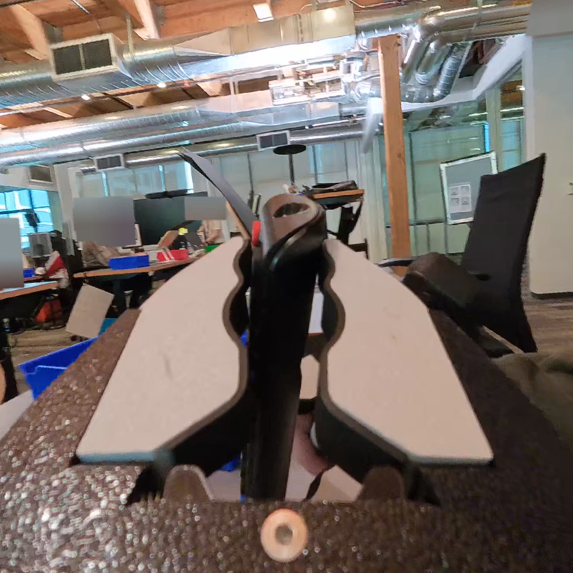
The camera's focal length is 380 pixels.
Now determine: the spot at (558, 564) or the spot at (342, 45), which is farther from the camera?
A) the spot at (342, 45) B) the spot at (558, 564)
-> A
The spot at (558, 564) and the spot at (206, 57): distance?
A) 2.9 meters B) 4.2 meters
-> B
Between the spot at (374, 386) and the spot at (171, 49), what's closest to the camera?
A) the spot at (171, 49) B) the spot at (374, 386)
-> B
